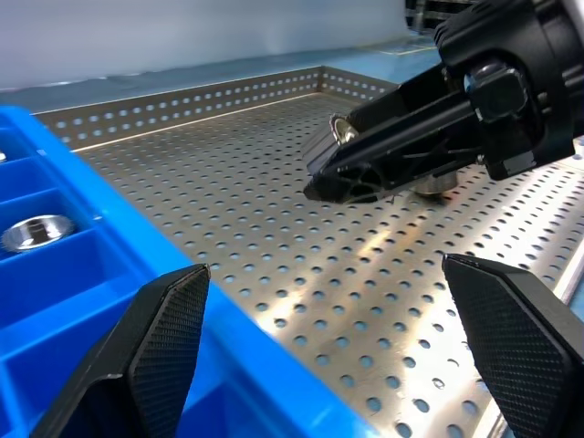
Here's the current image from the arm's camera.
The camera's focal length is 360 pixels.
The surface at (422,233) appears at a camera distance of 26.6 cm.
The surface at (300,76) appears at a camera distance of 52.1 cm.
The surface at (516,87) appears at a camera distance of 11.3 cm.
The surface at (328,165) appears at a camera distance of 15.2 cm.
The surface at (5,311) appears at a camera distance of 16.6 cm.
The surface at (504,250) appears at a camera distance of 25.5 cm.
Between the surface at (300,76) and the surface at (5,311), the distance is 46.0 cm.
Along the camera's viewing axis, the surface at (90,327) is 13.8 cm out.
